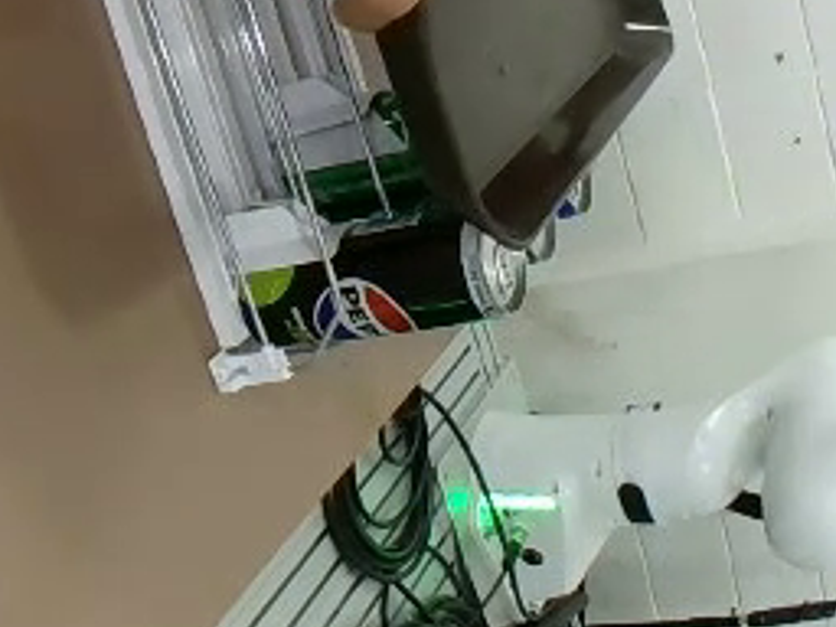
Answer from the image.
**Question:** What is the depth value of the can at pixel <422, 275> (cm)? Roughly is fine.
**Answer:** Close to 53 cm.

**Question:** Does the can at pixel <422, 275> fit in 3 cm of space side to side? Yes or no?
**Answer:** No

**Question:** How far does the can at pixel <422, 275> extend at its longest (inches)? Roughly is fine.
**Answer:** Approximately 5 in.

